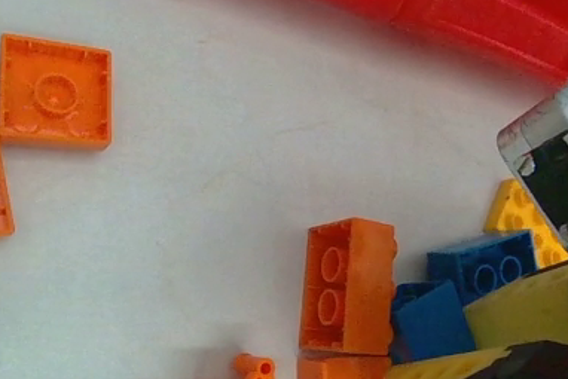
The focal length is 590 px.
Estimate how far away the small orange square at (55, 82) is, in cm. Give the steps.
Real size: about 3.2 cm
Edges: (53, 145), (57, 42)
Size in the image = sqrt((57 - 53)^2 + (145 - 42)^2) = 103 px
Depth = focal length * real size / size in the image = 590 * 3.2 / 103 = 18.3 cm
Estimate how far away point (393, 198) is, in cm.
26.2
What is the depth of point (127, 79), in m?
0.204
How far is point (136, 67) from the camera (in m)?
0.207
